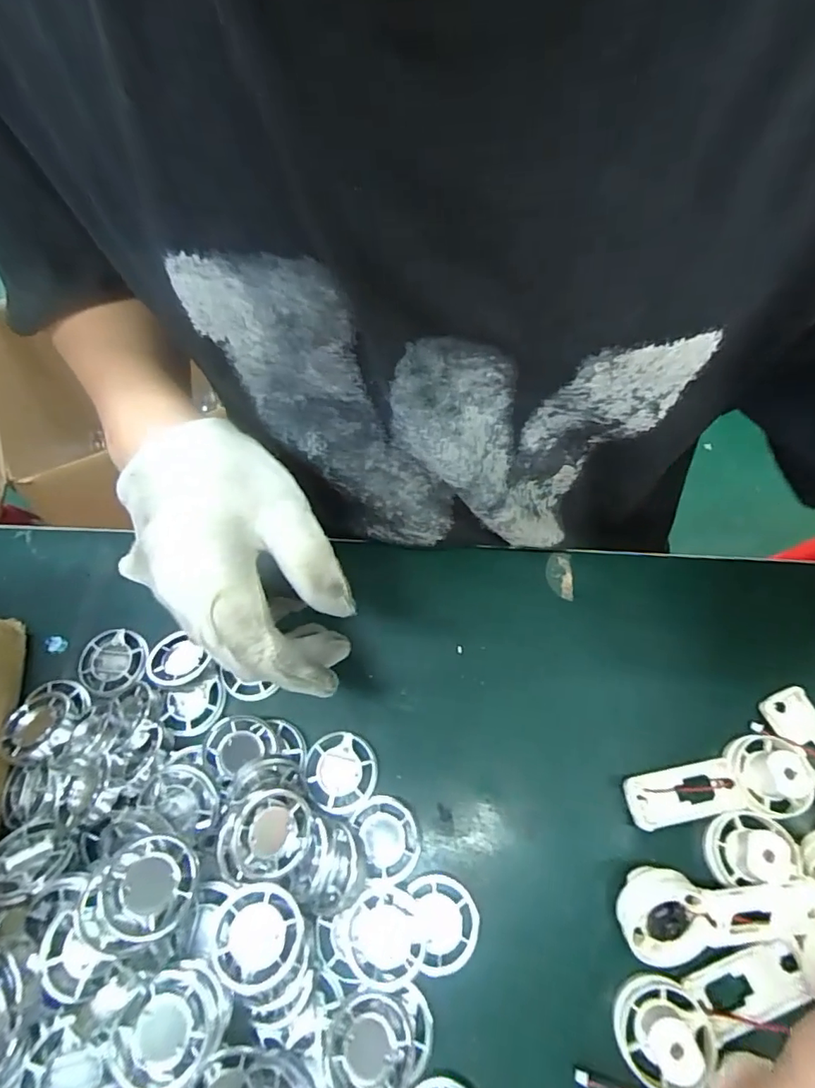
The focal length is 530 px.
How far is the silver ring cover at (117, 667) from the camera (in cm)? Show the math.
Edges: (78, 663), (146, 663)
True span ≈ 4.1 cm
Apparent span = 146 − 78 = 68 px
Depth = focal length × true span / apparent span = 530 × 4.1 / 68 = 32.0 cm
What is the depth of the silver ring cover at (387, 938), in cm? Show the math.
Edges: (383, 887), (383, 989)
True span ≈ 4.7 cm
Apparent span = 989 − 887 = 102 px
Depth = focal length × true span / apparent span = 530 × 4.7 / 102 = 24.4 cm
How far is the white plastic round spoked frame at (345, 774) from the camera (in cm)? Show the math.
Edges: (341, 731), (341, 816)
True span ≈ 4.5 cm
Apparent span = 816 − 731 = 85 px
Depth = focal length × true span / apparent span = 530 × 4.5 / 85 = 28.1 cm
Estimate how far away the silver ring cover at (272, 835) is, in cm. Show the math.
Edges: (275, 788), (275, 880)
True span ≈ 4.4 cm
Apparent span = 880 − 788 = 92 px
Depth = focal length × true span / apparent span = 530 × 4.4 / 92 = 25.3 cm
